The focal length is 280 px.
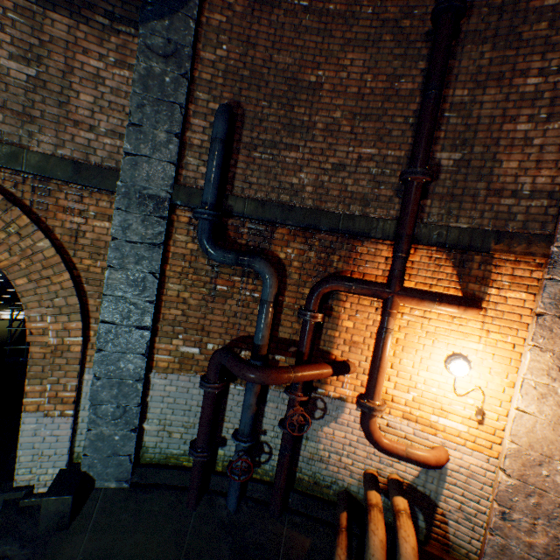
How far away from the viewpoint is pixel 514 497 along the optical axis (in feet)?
10.6

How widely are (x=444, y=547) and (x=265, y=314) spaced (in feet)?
12.8

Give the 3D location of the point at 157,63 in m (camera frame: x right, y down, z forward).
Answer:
(-1.60, -2.84, 3.67)

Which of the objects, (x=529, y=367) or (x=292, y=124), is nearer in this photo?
(x=529, y=367)

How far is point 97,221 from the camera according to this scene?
3.85 meters

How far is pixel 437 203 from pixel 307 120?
7.13 ft

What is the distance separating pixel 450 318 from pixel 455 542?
9.63 ft

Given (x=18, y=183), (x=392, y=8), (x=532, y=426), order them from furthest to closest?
(x=392, y=8), (x=18, y=183), (x=532, y=426)

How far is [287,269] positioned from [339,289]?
858 mm

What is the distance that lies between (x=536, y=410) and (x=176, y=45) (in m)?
6.29

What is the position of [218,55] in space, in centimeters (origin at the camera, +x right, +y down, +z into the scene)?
(-88, -319, 398)

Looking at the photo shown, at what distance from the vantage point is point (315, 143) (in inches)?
161

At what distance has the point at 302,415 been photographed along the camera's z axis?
152 inches

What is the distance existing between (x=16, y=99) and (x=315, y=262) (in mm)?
4266

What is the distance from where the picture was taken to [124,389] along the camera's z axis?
13.1ft

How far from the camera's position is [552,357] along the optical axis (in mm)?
3113

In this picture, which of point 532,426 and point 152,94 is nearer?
point 532,426

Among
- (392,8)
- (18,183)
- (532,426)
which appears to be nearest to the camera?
(532,426)

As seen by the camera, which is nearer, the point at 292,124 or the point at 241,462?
the point at 241,462

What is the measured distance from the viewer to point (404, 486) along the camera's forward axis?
3916mm

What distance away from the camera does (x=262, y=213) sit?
13.4 ft

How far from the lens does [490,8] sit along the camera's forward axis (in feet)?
11.7

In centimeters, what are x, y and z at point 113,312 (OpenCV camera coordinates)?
(-229, 45, 385)
